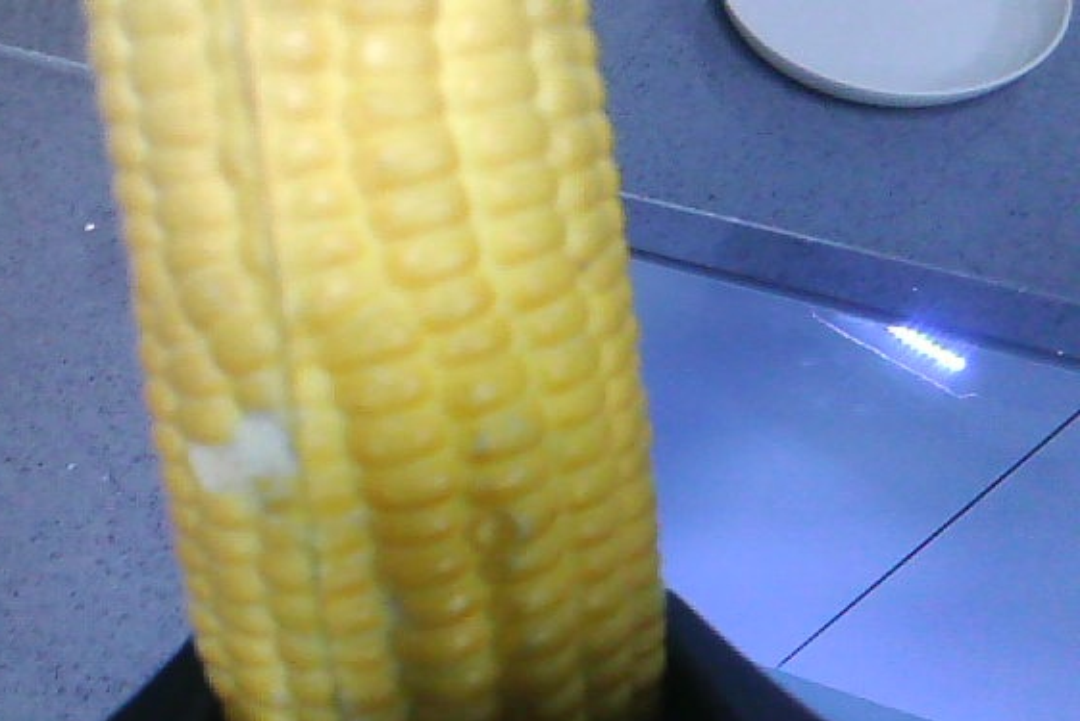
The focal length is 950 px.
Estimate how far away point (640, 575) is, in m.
0.09
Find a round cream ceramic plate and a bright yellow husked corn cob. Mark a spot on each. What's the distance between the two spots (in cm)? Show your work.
Round cream ceramic plate: pixel (884, 52), depth ≈ 54.5 cm
Bright yellow husked corn cob: pixel (369, 187), depth ≈ 7.5 cm
Difference across the image ≈ 32.1 cm
Depth difference = 54.5 − 7.5 = 47.0 cm
Distance = √(difference across the image² + depth difference²) = √(32.1² + 47.0²) = 56.9 cm
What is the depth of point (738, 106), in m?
0.54
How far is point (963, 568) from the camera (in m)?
0.75
